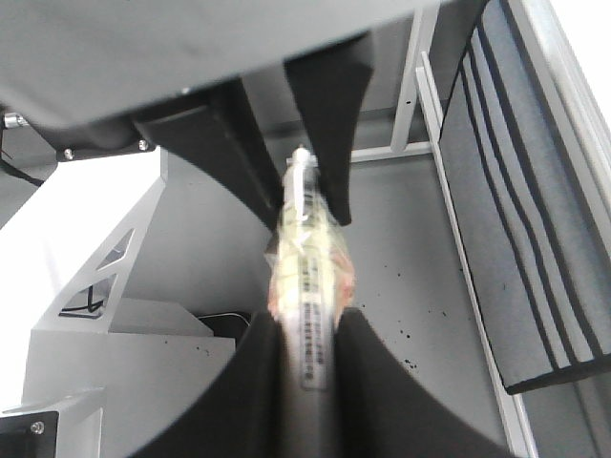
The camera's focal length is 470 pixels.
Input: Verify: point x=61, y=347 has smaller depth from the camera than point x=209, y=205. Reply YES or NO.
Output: YES
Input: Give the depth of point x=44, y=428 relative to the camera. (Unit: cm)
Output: approx. 34 cm
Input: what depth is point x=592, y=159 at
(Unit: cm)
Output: approx. 31 cm
